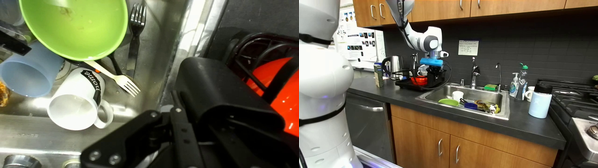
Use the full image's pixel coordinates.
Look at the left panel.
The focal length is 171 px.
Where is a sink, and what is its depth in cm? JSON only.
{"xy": [152, 72], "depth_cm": 35.5}
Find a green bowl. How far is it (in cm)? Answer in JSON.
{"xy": [77, 28], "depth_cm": 29.8}
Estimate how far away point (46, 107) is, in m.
0.40
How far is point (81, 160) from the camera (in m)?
0.08
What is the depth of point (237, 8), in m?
0.21
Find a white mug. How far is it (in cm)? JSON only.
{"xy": [76, 100], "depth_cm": 31.5}
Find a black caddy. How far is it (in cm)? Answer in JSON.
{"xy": [215, 88], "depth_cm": 11.8}
